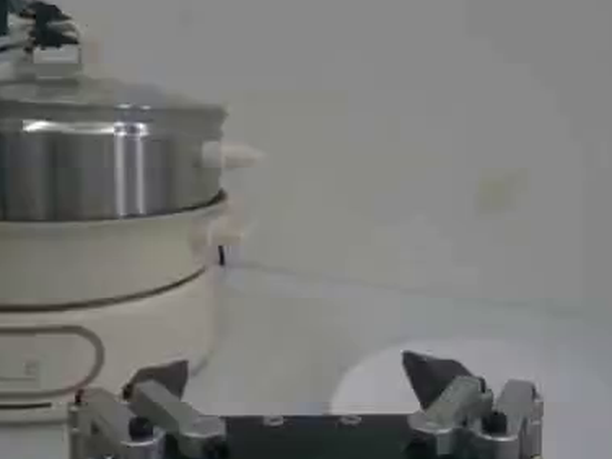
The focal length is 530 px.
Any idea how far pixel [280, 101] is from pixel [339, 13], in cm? 13.1
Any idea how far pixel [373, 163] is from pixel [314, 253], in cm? 14.6
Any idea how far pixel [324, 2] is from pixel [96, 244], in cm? 46.8
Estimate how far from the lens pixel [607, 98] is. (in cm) 62.4
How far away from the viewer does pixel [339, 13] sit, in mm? 670
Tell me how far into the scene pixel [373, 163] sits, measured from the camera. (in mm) 697
